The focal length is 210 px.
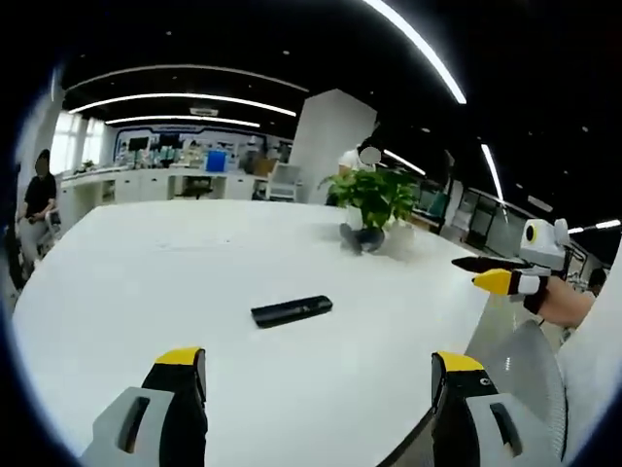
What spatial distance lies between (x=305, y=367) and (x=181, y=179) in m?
3.372

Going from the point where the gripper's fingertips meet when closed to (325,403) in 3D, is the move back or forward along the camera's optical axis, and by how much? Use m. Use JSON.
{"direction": "forward", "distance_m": 0.073}

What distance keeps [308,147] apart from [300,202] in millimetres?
919

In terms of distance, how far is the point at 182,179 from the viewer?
2519 millimetres

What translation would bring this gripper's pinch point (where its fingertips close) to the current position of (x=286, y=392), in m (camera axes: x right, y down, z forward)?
(-0.040, 0.118, 0.077)

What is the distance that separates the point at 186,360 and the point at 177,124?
18.488 ft

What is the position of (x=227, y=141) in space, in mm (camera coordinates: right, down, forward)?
(-2294, -2670, 4126)

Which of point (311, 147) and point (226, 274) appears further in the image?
point (311, 147)

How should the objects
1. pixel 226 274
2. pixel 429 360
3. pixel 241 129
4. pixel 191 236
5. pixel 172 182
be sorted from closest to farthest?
pixel 429 360 → pixel 226 274 → pixel 191 236 → pixel 172 182 → pixel 241 129

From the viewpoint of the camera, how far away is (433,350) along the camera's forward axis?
30.8 centimetres

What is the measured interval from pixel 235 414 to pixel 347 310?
0.909 feet

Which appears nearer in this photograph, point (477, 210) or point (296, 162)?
point (296, 162)

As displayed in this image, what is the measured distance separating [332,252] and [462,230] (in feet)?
18.810

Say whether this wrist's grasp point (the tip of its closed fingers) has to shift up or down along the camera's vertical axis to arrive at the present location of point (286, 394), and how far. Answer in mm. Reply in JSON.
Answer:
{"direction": "down", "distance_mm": 119}

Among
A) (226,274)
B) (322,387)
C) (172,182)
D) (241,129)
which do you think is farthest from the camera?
(241,129)

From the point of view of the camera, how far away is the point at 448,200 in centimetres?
152.5

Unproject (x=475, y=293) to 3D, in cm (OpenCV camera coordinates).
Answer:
(56.3, 15.5, 58.8)

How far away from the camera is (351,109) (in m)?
2.625

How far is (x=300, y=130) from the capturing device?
3123 mm

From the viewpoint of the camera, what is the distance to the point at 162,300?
0.270 m

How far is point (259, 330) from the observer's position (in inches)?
11.31

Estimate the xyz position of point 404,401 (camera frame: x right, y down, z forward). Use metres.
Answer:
(0.113, 0.204, 0.207)

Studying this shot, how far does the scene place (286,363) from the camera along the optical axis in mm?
244

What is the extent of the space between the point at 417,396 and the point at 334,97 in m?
3.338

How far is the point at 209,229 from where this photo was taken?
59.9 cm

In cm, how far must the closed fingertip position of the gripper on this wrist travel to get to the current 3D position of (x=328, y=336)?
20.5
